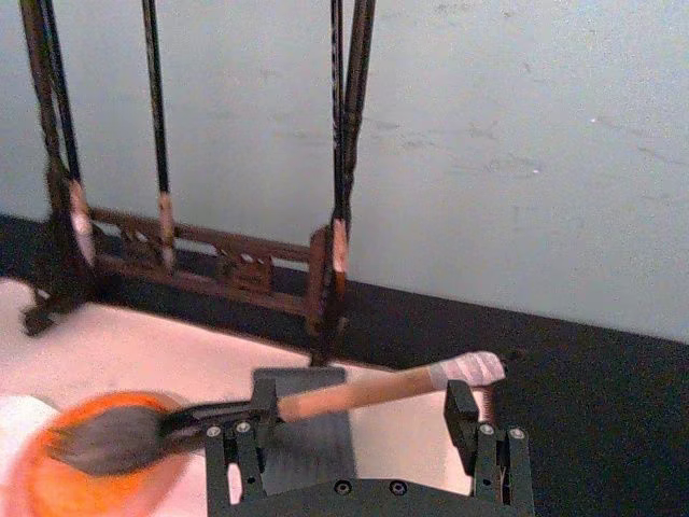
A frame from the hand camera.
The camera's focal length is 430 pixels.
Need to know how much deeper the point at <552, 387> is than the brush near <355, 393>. My estimate is 0.148 m.
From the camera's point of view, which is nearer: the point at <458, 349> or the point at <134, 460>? The point at <134, 460> is closer.
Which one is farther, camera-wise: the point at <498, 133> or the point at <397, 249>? The point at <397, 249> is further away.
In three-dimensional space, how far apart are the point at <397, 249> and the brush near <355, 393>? Straight line: 0.285 m.
